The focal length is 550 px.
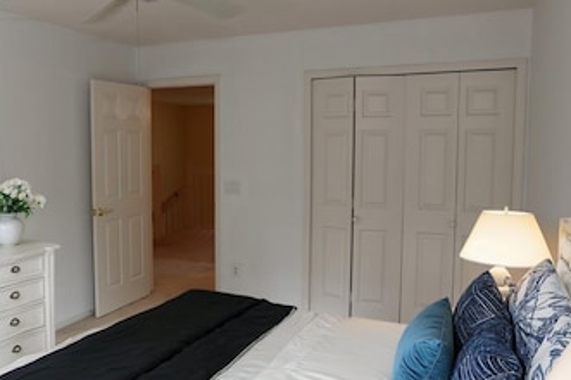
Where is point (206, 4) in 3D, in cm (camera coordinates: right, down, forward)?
(-38, -88, 257)

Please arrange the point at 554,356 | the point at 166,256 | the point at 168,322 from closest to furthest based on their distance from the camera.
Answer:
1. the point at 554,356
2. the point at 168,322
3. the point at 166,256

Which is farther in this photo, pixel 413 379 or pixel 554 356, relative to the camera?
pixel 413 379

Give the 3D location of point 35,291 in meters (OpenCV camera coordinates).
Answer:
(-1.59, 0.64, 3.36)

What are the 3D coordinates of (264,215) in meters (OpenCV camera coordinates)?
(-0.20, 0.22, 4.89)

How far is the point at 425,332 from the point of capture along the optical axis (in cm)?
186

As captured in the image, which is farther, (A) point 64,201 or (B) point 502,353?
(A) point 64,201

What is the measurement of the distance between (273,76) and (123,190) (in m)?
1.67

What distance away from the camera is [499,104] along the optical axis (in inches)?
169

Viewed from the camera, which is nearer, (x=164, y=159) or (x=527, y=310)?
(x=527, y=310)

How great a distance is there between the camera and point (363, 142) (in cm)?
463

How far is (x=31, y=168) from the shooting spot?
3958 millimetres

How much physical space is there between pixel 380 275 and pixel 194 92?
3763 millimetres

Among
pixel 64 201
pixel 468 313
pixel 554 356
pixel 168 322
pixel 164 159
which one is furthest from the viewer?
pixel 164 159

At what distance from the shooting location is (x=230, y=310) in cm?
287

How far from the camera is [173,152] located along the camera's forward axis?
8782 mm

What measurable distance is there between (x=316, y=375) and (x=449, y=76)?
9.70 feet

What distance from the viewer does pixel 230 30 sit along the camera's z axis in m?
4.53

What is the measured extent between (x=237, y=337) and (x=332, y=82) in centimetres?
269

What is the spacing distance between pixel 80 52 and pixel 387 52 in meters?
2.49

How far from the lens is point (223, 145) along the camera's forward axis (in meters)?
4.99

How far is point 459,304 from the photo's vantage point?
90.7 inches

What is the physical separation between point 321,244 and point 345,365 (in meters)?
2.57
